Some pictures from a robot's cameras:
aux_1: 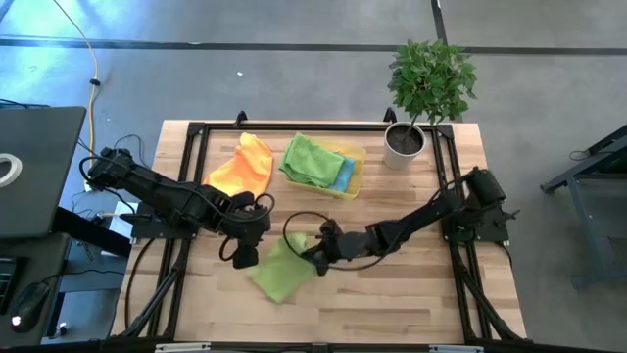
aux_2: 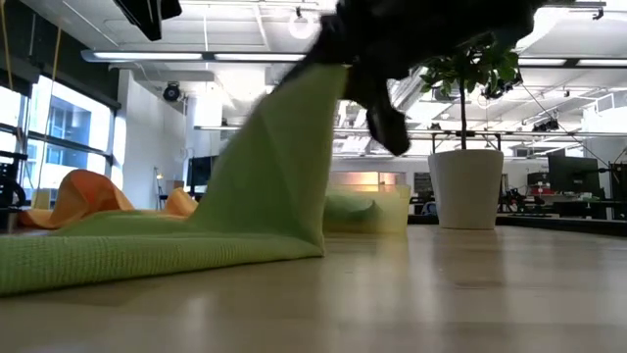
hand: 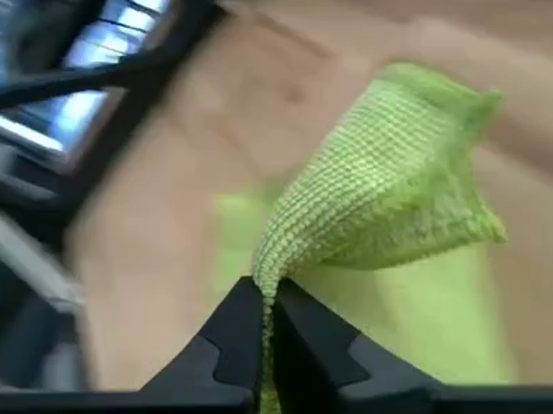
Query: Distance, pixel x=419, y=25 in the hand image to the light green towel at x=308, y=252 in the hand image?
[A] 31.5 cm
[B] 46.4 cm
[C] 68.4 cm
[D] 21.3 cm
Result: [D] 21.3 cm
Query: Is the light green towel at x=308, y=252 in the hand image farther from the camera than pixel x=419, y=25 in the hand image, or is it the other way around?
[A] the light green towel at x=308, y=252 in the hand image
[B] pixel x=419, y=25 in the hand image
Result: [B] pixel x=419, y=25 in the hand image
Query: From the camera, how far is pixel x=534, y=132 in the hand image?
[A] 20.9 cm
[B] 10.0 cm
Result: [A] 20.9 cm
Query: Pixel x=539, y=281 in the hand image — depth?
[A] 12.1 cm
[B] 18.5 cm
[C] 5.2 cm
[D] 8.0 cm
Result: [B] 18.5 cm
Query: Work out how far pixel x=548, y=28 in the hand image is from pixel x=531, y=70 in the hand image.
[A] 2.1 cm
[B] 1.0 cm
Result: [A] 2.1 cm
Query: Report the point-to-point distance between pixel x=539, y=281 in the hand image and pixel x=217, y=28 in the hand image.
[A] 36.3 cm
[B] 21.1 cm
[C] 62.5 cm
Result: [A] 36.3 cm
